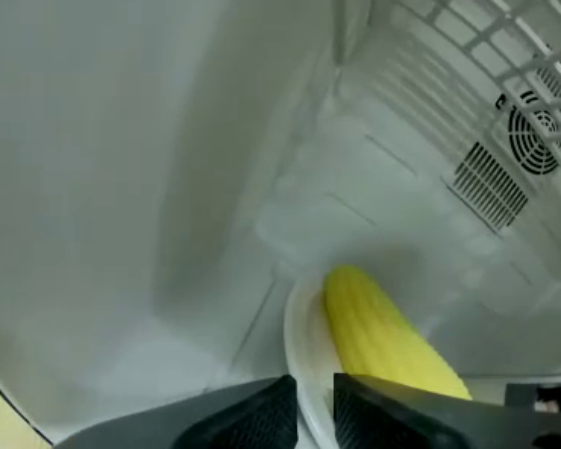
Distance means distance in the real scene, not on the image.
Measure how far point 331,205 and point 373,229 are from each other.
From point 331,205 to point 373,229 it is 4.6 cm.

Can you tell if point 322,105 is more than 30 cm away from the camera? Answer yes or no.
no

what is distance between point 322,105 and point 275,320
The 3D distance between point 322,105 and point 275,320 comes to 17.1 cm.

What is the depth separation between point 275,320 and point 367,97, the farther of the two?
From the viewpoint, point 367,97 is farther than point 275,320 by approximately 3.0 cm.

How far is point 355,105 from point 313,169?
The Euclidean distance from point 355,105 to point 313,169 measures 6.6 cm.

